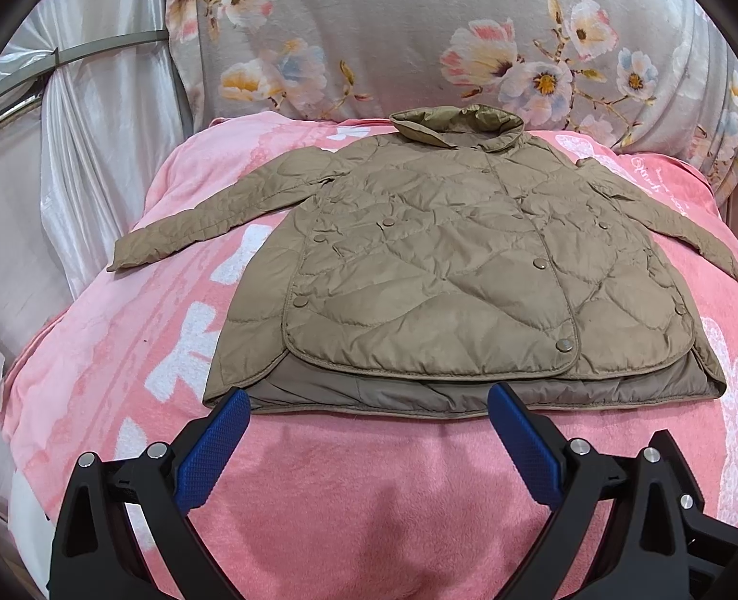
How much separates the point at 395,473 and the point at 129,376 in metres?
0.27

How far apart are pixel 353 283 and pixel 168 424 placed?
7.90 inches

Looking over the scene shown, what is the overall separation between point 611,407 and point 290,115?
86.1 centimetres

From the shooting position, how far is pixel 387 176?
1.336 feet

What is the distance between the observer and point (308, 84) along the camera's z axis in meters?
0.58

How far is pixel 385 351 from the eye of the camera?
0.18 metres

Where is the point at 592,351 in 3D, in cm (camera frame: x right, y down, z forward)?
(16.0, 3.7, 16.6)

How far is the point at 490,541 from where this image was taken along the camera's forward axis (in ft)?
0.40

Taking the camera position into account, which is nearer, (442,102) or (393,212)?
(393,212)

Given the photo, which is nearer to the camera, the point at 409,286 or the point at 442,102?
the point at 409,286

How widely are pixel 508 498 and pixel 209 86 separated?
942 mm

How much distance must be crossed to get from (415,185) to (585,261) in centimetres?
23.6

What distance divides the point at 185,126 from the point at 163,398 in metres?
0.73

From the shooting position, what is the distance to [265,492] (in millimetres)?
158

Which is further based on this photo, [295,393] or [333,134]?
[333,134]

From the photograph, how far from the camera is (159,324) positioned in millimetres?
270

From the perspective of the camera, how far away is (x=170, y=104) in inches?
19.23

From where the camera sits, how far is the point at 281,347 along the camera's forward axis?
0.706 feet

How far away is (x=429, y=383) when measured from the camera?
0.18m

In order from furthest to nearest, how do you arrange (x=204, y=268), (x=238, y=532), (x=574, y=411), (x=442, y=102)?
(x=442, y=102)
(x=204, y=268)
(x=574, y=411)
(x=238, y=532)

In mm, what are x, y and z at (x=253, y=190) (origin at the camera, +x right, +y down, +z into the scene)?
(-189, -179, 435)

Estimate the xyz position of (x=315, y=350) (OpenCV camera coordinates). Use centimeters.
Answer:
(-3.6, 3.4, 19.8)

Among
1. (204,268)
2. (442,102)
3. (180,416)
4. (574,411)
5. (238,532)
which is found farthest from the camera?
(442,102)
